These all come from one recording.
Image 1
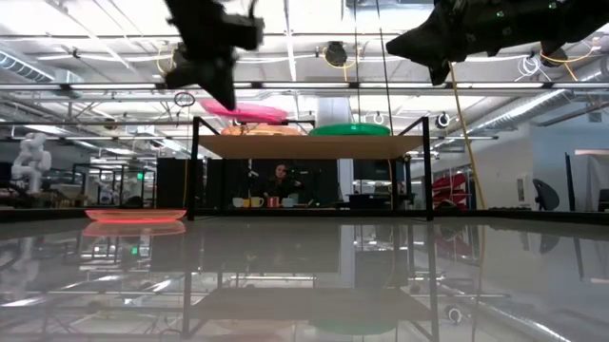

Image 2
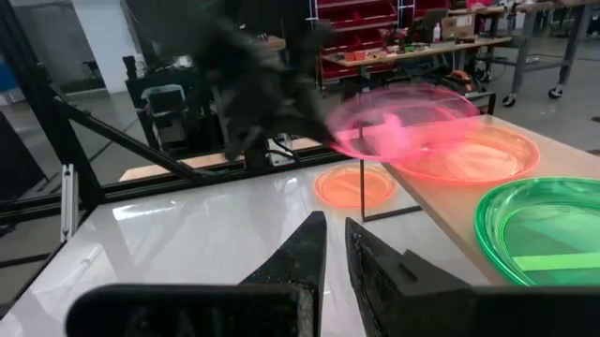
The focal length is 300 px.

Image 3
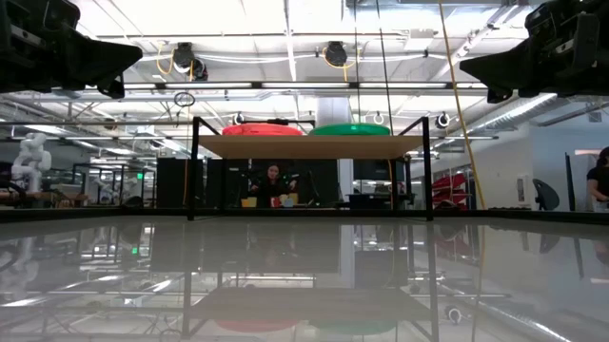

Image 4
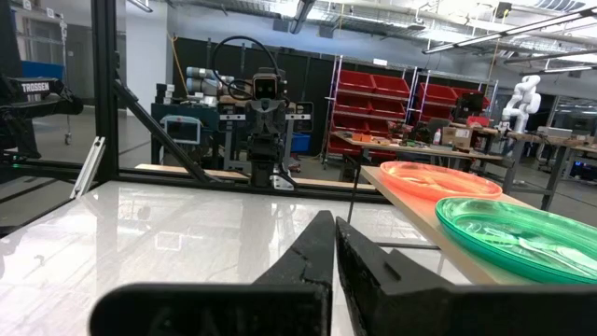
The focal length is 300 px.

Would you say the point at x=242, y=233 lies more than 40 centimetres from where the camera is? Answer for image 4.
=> yes
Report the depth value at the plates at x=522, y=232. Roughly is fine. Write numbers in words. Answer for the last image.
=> twenty-nine centimetres
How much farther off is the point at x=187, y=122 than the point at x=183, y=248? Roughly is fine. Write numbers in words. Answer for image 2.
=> two hundred eighteen centimetres
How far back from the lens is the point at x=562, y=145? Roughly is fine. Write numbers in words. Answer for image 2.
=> thirty-three centimetres
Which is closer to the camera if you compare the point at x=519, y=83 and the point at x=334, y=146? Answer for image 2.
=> the point at x=334, y=146
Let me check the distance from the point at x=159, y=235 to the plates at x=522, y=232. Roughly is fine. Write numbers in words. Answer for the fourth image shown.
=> forty-nine centimetres
